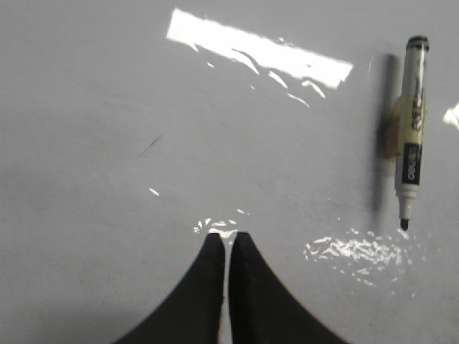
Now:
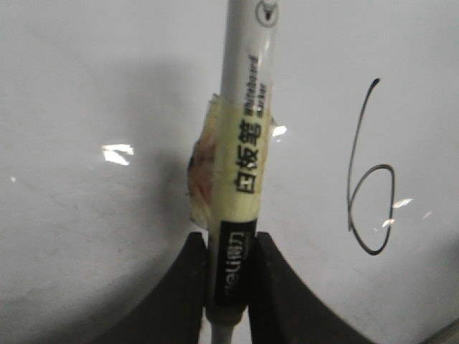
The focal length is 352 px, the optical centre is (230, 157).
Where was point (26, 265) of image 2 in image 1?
[346, 190]
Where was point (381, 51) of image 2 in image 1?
out of view
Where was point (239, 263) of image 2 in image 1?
moved
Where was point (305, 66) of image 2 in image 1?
out of view
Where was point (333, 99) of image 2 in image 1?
out of view
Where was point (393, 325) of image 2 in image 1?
out of view
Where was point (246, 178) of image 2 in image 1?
moved
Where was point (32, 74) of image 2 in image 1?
[367, 107]
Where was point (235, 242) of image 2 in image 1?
moved
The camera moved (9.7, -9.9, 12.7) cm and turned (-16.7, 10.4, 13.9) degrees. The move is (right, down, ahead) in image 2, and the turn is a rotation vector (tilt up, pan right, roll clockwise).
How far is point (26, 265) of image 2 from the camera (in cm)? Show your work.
In image 1: (346, 190)
Lens distortion: small
With the camera's turn undone = (346, 190) rotated by (16.7, -10.4, -13.9) degrees = (273, 67)
Parallax in x = 273 - 26 = 247 px
Pixels from centre = 273 - 230 = 43 px
Depth = (focal length * move right - pixels from centre * move ahead) / parallax = (352 * 9.7 - 43 * 12.7) / 247 = (3414.4 - 546.1) / 247 = 2868.3 / 247 = 11.6 cm
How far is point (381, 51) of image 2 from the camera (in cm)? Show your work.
In image 1: out of view, so can't triangulate
Depth by eye ~ 19.0 cm
